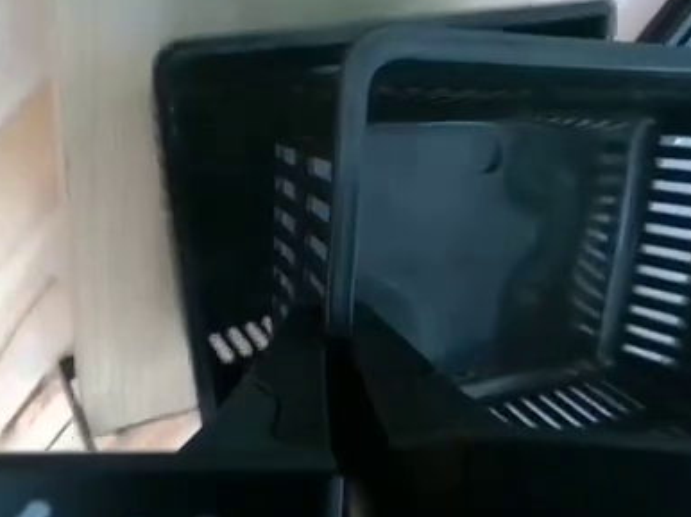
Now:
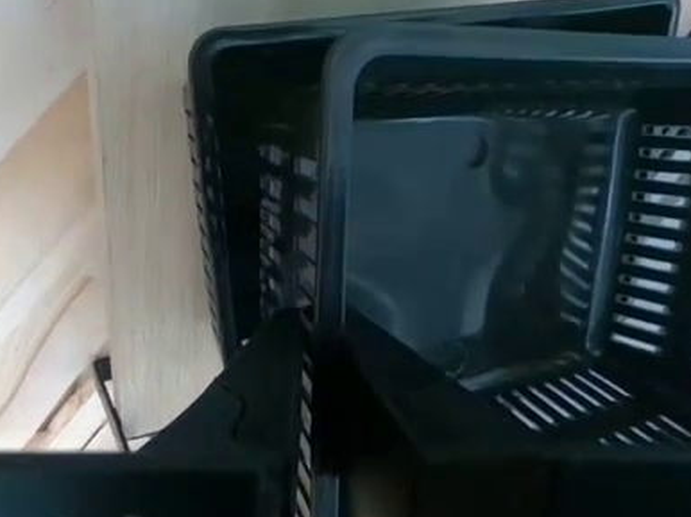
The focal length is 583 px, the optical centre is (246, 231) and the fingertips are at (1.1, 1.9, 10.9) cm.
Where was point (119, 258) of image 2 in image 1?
[83, 259]
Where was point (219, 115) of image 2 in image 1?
[184, 121]
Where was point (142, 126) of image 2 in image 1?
[103, 131]
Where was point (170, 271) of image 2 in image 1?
[133, 273]
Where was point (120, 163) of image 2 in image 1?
[83, 167]
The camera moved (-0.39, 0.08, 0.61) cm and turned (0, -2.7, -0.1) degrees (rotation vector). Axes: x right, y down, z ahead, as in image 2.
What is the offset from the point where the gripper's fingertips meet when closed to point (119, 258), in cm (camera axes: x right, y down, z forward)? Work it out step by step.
In image 1: (83, 259)
Lens distortion: small
Corrected for the turn = (83, 259) rotated by (0, 2.7, 0.1) degrees = (112, 258)
Shift in x = 112 − 119 = -7 px, too small to triangulate
Estimated depth ≈ 19.0 cm
Right of the camera = (x − centre x) × depth / focal length = (119 − 246) × 19.0 / 583 = -4.1 cm
Down from the camera = (y − centre y) × depth / focal length = (258 − 231) × 19.0 / 583 = 0.9 cm
Offset = (right, down, depth) − fingertips = (-4.1, 0.9, 19.0) − (1.1, 1.9, 10.9) = (-5.2, -1.0, 8.1) cm
Would closing now pinch that exact spot? no
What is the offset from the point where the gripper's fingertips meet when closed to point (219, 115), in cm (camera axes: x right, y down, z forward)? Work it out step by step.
In image 1: (184, 121)
Lens distortion: small
Corrected for the turn = (184, 121) rotated by (0, 2.7, 0.1) degrees = (212, 121)
Shift in x = 212 − 219 = -7 px, too small to triangulate
Estimated depth ≈ 13.2 cm
Right of the camera = (x − centre x) × depth / focal length = (219 − 246) × 13.2 / 583 = -0.6 cm
Down from the camera = (y − centre y) × depth / focal length = (115 − 231) × 13.2 / 583 = -2.6 cm
Offset = (right, down, depth) − fingertips = (-0.6, -2.6, 13.2) − (1.1, 1.9, 10.9) = (-1.7, -4.5, 2.3) cm
Would closing now pinch that exact spot? no
